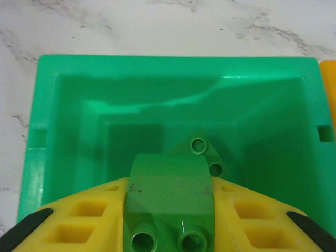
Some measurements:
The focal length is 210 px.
Estimate the camera's range to the green lego near (170,194). Tell me briefly.
About 3.0 in from the camera.
